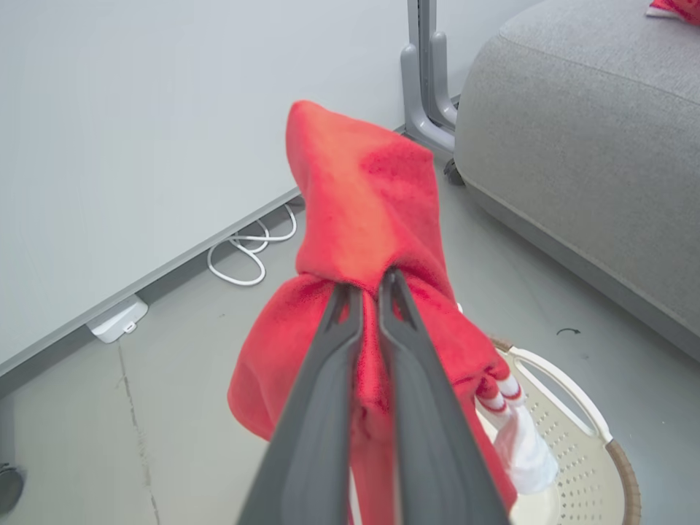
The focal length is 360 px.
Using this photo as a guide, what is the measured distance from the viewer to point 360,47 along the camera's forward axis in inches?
24.50

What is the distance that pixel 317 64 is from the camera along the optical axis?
598mm

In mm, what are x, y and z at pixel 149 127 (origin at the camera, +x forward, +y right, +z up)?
(517, -284, 193)

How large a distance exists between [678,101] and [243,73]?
1.798 ft

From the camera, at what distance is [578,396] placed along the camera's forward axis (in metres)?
0.311

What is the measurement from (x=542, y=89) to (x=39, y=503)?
0.884 metres

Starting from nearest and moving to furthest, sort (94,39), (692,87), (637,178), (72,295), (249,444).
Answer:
(692,87)
(637,178)
(94,39)
(249,444)
(72,295)

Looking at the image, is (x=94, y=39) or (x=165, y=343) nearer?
(x=94, y=39)

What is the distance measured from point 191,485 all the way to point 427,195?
55.9 cm

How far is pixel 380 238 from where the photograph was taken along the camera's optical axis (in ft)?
0.322

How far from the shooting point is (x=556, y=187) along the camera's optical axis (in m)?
0.433

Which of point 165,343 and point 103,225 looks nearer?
point 103,225

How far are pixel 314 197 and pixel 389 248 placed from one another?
2.8 cm

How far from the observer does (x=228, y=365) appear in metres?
0.606

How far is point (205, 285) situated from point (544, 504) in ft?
2.129

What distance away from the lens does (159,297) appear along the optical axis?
0.727 m

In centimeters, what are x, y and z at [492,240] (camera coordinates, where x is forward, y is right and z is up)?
(65.3, 27.0, 4.2)

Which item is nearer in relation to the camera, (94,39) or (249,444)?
(94,39)

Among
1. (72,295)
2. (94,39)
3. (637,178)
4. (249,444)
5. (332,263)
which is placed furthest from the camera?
(72,295)

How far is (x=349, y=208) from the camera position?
0.101m

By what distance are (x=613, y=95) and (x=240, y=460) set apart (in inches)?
25.25

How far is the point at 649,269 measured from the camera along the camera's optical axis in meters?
0.377

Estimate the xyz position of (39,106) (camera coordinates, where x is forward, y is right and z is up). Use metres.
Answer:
(0.436, -0.372, 0.188)
